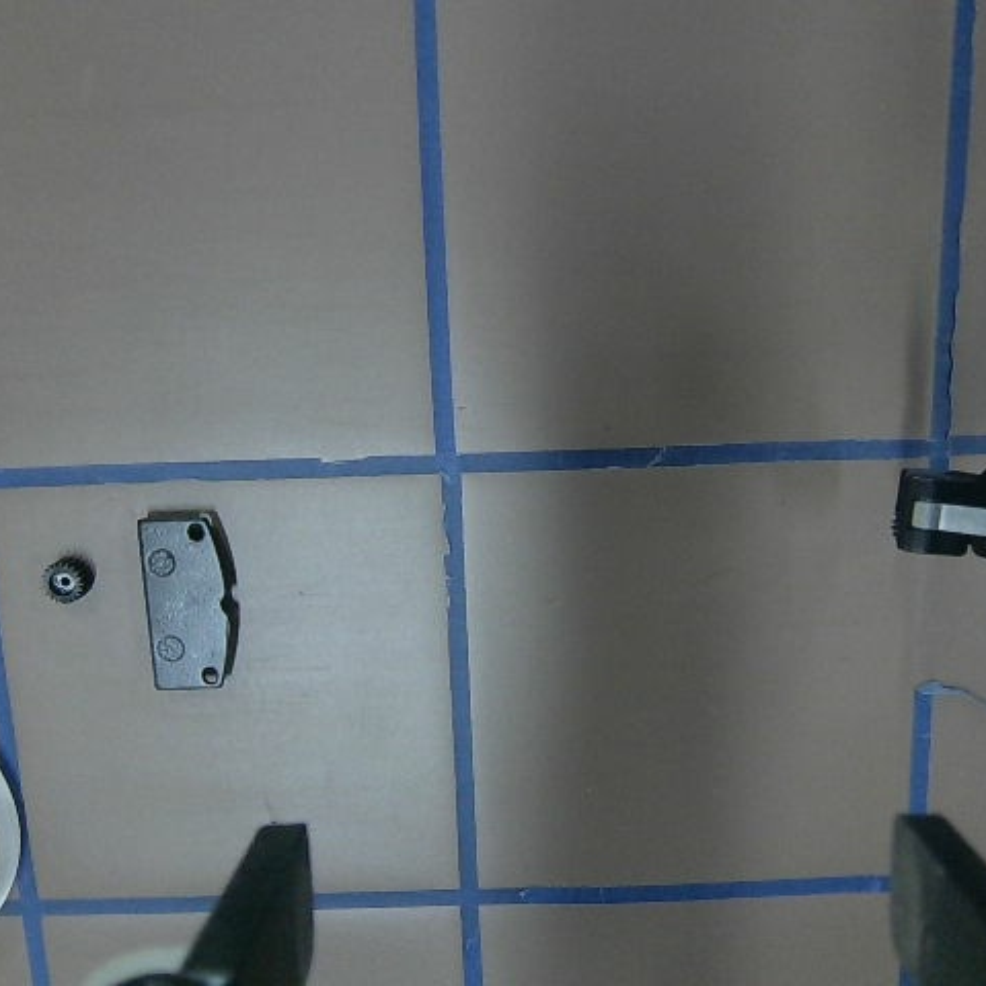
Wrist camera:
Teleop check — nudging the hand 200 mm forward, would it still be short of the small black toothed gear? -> Yes
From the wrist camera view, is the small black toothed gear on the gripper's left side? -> Yes
